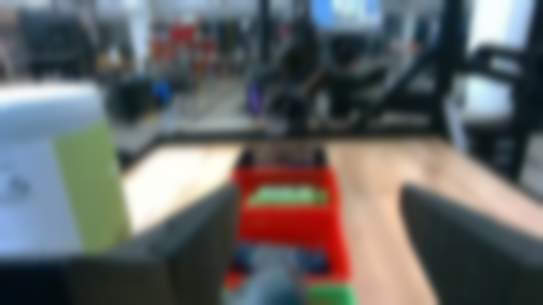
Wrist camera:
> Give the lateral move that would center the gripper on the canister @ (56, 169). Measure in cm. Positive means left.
19.0
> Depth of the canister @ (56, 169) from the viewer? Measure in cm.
22.1
